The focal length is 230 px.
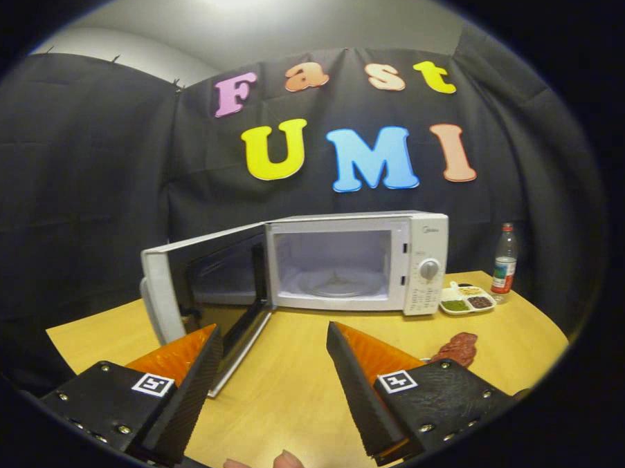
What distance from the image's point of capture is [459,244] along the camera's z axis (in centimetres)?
73.9

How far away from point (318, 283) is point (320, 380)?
1.054 feet

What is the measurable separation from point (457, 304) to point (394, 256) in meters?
0.227

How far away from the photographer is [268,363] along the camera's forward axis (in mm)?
298

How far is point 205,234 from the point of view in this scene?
3.065 ft

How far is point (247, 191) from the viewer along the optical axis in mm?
898

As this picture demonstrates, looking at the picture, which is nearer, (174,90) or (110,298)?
(110,298)

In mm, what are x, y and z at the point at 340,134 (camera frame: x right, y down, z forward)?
(126, -448, 815)

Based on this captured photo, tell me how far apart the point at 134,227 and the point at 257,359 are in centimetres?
84.9

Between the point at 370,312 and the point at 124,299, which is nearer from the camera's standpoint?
the point at 370,312

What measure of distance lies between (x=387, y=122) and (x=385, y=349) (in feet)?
3.059

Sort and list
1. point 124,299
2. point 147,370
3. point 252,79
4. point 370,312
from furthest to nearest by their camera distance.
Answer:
point 252,79 > point 124,299 > point 370,312 > point 147,370

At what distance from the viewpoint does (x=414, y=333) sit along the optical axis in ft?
1.167

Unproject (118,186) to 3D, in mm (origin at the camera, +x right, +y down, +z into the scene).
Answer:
(-801, -244, 677)

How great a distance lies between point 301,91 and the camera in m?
0.839

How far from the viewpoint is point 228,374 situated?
0.831 feet

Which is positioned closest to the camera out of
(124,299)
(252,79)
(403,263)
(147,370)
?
(147,370)

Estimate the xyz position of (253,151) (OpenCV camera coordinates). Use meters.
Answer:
(-0.239, -0.410, 0.887)

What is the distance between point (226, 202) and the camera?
0.914m

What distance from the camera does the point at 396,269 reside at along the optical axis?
400 millimetres

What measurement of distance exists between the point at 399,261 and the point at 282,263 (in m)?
0.256

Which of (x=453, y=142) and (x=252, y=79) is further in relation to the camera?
(x=252, y=79)

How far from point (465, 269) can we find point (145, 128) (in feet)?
5.252
